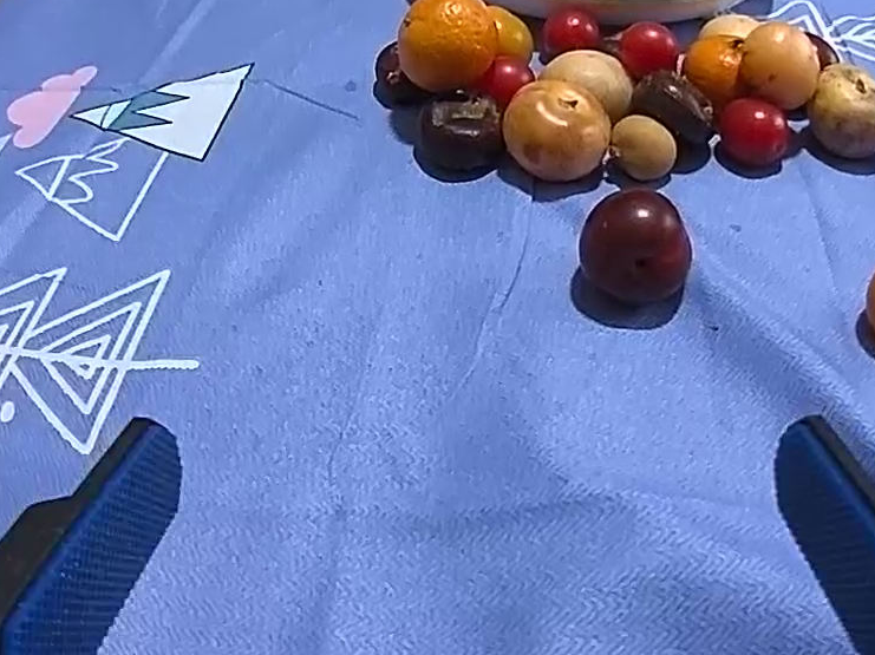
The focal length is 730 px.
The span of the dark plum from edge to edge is 4.0 cm.
